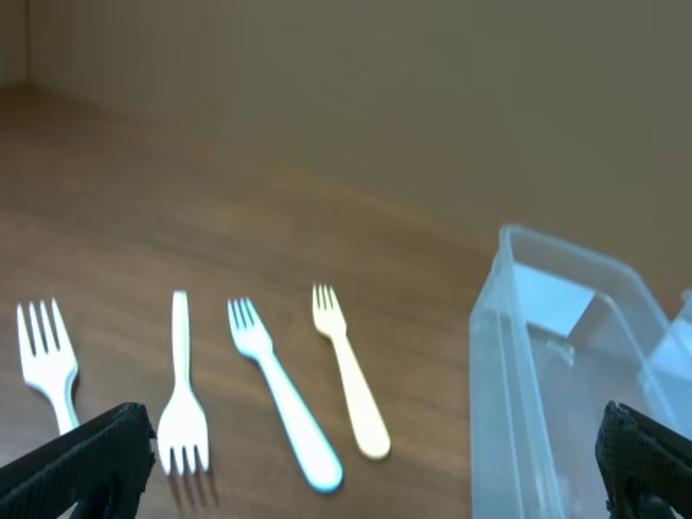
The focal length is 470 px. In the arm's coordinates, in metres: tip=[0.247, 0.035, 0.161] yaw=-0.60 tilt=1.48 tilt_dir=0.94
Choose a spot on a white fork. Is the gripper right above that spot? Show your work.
White fork: at (48, 361)
Spot straight below the gripper: below the image
Error right in the image ≈ -0.154 m
Error up in the image ≈ 0.140 m
Image right, in the arm's axes = (cos(yaw), sin(yaw)) = (cos(-0.60), sin(-0.60)) = (0.825, -0.565)
Image up, in the arm's axes = (-sin(yaw), cos(yaw)) = (0.565, 0.825)
Move = error right × image right + error up × image up = -0.154 × (0.825, -0.565) + 0.140 × (0.565, 0.825) = (-0.048, 0.203) m
Goal = tip + move = (0.247, 0.035) + (-0.048, 0.203) = (0.199, 0.238) m
Length of the move = √((-0.048)² + 0.203²) = 0.209 m
Lined up (within 0.02 m)? 0.209 ≥ 0.02, so no
